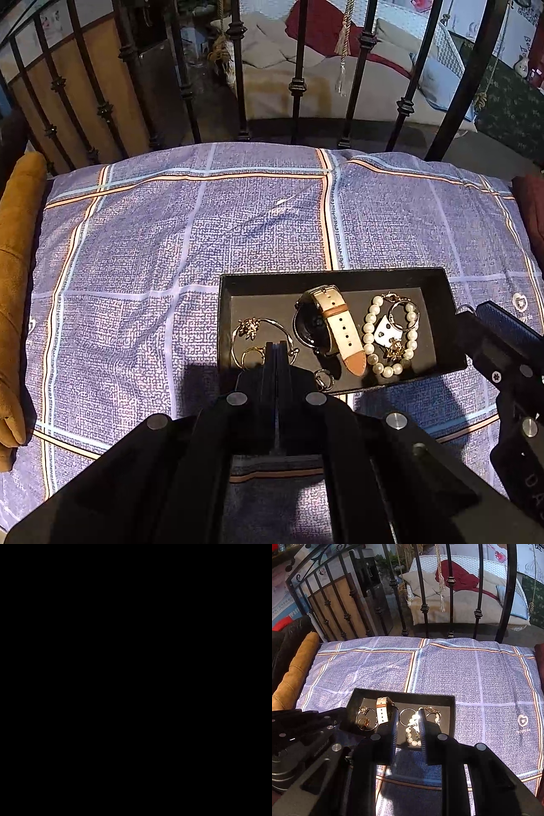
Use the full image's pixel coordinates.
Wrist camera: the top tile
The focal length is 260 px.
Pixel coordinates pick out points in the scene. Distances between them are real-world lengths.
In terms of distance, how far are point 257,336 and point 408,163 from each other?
32.1 centimetres

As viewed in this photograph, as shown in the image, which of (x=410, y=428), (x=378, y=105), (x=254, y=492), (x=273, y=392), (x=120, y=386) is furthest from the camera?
(x=378, y=105)

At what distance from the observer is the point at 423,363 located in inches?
7.80

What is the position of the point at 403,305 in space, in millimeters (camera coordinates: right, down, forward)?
(127, 32, 224)

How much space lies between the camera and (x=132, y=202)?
0.276m

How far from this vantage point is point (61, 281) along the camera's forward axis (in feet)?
0.742

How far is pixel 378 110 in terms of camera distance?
79.2cm

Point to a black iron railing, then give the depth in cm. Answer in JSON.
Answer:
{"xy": [299, 84], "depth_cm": 39.8}

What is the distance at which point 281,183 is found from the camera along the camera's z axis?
290mm

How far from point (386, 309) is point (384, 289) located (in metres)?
0.019

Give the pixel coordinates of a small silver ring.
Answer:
(324, 378)

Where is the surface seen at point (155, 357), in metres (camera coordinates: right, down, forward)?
(-0.100, 0.072, 0.194)

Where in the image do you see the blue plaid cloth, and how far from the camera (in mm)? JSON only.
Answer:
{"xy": [194, 234], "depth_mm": 252}

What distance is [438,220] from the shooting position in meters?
0.270

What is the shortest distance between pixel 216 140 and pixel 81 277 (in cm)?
110.5

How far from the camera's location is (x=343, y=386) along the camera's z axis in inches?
7.59

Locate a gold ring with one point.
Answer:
[253,356]

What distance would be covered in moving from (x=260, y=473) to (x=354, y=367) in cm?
11.5

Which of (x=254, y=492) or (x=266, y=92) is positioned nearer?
(x=254, y=492)

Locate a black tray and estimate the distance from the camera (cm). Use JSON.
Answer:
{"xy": [437, 293], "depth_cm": 20.6}

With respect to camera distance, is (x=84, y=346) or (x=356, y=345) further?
(x=84, y=346)

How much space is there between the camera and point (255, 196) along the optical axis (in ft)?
0.918

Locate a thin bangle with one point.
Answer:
(274, 324)
